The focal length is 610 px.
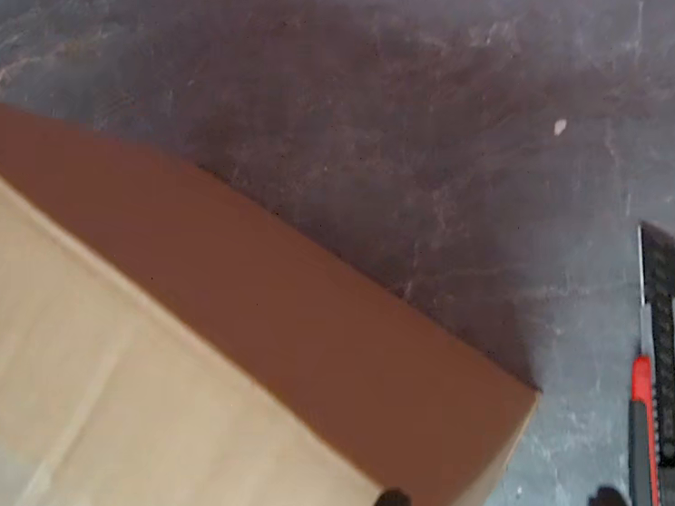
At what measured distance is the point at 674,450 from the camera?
241 mm

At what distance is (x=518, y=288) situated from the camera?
0.28 metres

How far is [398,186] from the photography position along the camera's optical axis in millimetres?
312

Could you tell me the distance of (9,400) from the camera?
17.7 cm

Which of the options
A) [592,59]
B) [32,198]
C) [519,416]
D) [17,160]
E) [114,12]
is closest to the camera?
[32,198]

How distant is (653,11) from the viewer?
26.1cm

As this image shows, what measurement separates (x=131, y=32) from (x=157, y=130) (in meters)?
0.06

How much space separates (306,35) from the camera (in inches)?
13.46

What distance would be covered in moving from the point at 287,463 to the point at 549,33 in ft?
0.75

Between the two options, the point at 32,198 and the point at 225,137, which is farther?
the point at 225,137

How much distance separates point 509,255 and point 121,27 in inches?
10.50

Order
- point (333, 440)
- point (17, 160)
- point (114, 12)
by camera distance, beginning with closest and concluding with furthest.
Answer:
point (333, 440)
point (17, 160)
point (114, 12)

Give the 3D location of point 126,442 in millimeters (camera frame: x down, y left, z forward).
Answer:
(39, 45, 163)

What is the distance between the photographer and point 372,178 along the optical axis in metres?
0.32

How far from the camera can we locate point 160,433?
0.522ft

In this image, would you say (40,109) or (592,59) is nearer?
(592,59)

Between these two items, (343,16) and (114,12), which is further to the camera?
(114,12)

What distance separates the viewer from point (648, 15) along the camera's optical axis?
262 millimetres

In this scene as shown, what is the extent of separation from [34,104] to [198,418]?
32.5cm

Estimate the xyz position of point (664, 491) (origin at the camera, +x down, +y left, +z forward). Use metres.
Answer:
(0.092, -0.134, 0.238)

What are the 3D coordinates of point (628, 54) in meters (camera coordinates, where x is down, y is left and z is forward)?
(-0.089, -0.139, 0.265)

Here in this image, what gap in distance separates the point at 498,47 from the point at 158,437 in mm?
225

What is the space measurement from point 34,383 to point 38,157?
7.7cm
